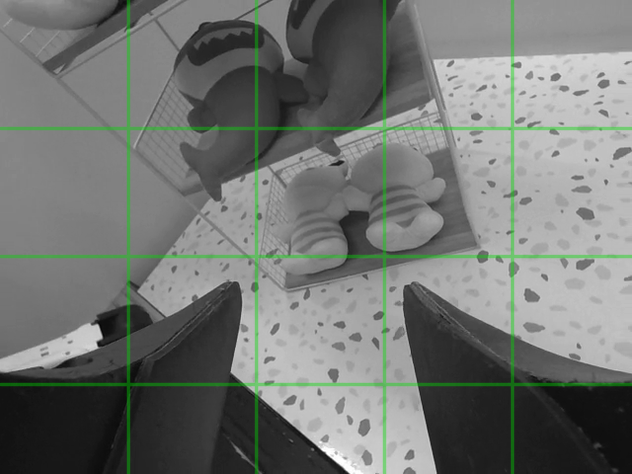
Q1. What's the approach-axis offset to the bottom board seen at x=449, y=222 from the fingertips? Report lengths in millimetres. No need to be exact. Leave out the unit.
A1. 284

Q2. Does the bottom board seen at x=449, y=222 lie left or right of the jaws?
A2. right

